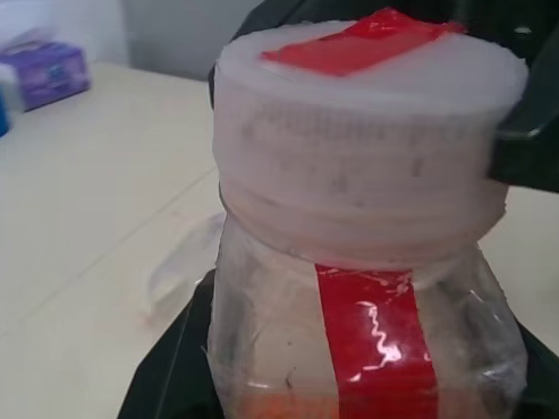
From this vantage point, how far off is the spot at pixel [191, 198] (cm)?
42.6 cm
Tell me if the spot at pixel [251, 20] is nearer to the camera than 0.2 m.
Yes
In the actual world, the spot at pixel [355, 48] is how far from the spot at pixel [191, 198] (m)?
0.373 m
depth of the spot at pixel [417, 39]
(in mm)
69 mm
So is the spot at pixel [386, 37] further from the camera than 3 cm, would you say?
Yes
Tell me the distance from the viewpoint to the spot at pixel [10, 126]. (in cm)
57.1 cm
